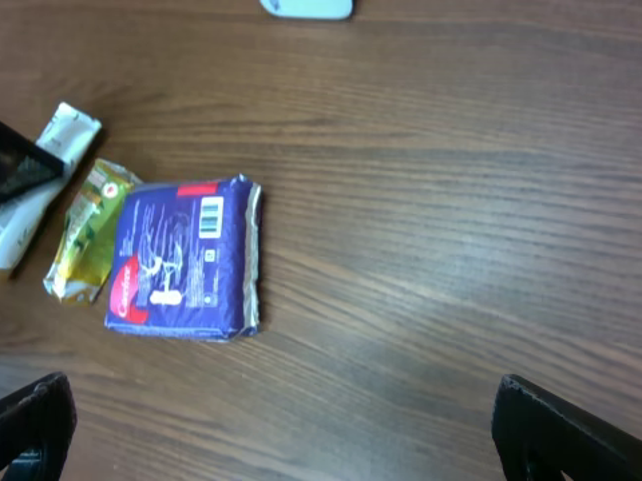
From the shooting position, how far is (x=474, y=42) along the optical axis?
0.36 metres

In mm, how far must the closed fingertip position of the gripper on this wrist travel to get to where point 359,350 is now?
264

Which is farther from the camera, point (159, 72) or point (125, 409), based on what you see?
point (159, 72)

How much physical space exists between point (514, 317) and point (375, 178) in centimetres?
14.8

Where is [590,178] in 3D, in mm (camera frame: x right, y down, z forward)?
(191, -44, 325)

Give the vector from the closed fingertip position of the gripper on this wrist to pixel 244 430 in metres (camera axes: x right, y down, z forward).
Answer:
(-0.057, 0.128, 0.270)

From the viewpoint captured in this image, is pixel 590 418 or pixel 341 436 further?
pixel 341 436

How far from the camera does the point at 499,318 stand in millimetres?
328

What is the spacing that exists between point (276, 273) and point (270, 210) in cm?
5.6

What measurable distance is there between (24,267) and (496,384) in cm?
47.8

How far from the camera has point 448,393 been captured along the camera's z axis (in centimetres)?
33.0

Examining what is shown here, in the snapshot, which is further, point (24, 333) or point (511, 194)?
point (24, 333)

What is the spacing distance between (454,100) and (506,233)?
0.11 metres

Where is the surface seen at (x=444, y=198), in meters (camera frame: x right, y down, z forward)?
(0.096, -0.033, 0.349)

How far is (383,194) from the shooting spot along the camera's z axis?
362 millimetres

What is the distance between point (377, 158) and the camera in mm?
367

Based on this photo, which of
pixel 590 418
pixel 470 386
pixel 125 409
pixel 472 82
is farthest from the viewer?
pixel 125 409

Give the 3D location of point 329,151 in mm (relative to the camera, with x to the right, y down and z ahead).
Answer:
(7, -77, 378)

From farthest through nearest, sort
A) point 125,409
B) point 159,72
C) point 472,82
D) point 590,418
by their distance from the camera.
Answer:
point 159,72, point 125,409, point 472,82, point 590,418

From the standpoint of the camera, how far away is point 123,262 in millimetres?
350

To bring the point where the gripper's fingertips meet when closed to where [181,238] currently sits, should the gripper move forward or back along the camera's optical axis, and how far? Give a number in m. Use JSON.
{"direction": "forward", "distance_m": 0.243}

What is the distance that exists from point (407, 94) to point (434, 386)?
23.4 cm

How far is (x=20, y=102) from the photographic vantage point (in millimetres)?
488

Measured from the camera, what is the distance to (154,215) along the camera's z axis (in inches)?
13.74

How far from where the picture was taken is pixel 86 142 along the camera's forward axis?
42.7 cm

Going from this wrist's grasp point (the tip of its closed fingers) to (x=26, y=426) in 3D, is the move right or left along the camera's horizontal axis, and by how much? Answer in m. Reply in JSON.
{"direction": "left", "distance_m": 0.044}

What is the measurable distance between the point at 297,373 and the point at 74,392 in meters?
0.24
